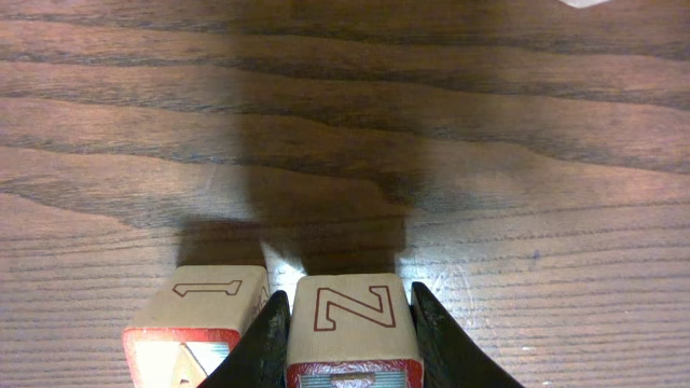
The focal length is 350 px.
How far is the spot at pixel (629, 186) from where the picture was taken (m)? 0.102 m
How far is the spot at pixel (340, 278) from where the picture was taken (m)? 0.096 m
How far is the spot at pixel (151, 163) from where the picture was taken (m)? 0.102 m
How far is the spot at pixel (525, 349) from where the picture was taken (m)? 0.120 m
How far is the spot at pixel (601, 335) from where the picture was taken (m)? 0.118 m
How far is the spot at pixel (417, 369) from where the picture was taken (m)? 0.077 m
